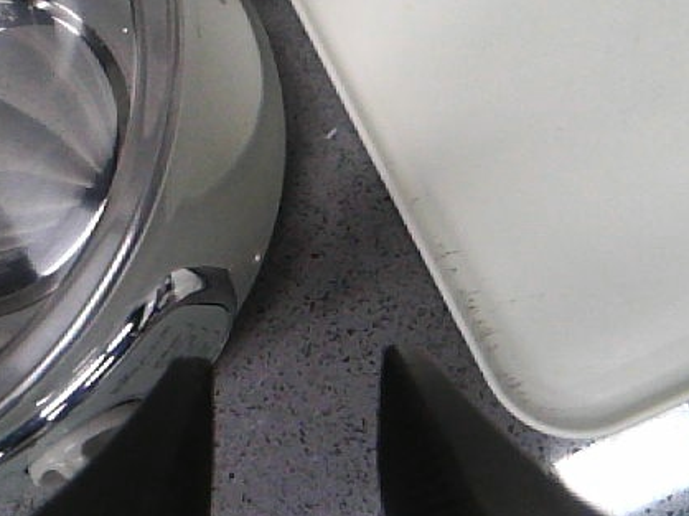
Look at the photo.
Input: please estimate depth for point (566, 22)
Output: 32.7 cm
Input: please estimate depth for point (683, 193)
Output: 31.2 cm
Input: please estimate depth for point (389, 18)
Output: 34.0 cm
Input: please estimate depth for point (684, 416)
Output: 30.7 cm
